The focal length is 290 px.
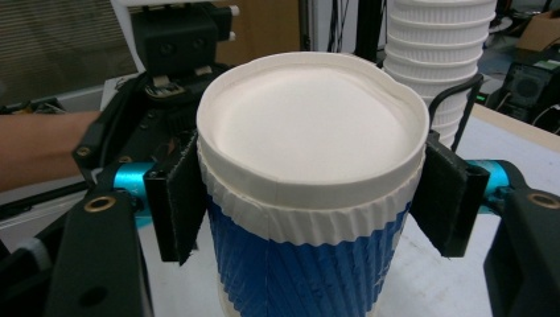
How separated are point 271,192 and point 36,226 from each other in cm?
156.3

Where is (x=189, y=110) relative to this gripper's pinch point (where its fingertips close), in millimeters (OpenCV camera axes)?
(-64, -36, 63)

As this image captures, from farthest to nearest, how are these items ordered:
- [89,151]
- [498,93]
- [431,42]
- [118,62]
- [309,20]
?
[118,62], [309,20], [498,93], [431,42], [89,151]

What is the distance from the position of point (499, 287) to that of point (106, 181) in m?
0.105

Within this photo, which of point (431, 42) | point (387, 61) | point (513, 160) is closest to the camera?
point (431, 42)

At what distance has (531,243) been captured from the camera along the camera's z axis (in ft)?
0.181

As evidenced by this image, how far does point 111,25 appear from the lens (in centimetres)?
215.1

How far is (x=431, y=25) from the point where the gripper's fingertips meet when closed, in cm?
17.7

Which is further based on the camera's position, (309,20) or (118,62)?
(118,62)

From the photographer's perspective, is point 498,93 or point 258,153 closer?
point 258,153

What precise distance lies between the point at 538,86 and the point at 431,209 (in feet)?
5.157

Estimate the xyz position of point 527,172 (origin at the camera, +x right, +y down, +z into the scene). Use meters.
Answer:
(0.281, 0.016, 0.324)

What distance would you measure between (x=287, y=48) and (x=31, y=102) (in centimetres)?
176.3

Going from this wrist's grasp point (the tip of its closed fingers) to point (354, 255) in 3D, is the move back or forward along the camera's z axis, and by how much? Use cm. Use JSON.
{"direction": "back", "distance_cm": 4.1}

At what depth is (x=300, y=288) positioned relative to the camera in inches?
3.01

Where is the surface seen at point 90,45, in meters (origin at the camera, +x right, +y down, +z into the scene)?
(-1.431, -0.850, 2.151)

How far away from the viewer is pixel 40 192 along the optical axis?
136.8 cm

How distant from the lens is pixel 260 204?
6.3 centimetres

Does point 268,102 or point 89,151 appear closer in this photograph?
point 268,102

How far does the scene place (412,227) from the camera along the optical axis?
0.279 m

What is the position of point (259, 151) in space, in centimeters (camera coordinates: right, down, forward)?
(-0.5, -0.2, 7.0)

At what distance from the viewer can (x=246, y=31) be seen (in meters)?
1.850

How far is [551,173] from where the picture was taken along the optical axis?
319 millimetres

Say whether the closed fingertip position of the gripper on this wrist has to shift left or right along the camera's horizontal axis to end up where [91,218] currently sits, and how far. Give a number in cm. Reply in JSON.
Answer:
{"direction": "left", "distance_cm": 5.0}

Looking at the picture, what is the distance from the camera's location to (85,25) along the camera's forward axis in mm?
2075

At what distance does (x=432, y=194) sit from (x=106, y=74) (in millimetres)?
2728

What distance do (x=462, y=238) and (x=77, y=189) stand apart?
1.652m
